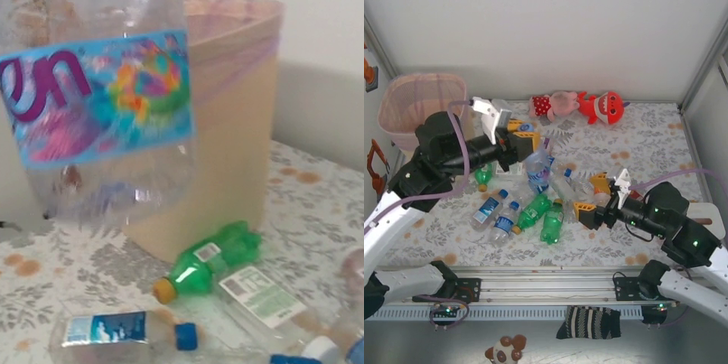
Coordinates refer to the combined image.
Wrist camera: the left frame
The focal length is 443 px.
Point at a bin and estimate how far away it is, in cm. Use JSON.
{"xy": [225, 112], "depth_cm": 51.6}
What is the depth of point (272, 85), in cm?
55.6
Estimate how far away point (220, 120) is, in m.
0.52
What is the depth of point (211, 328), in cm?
53.2
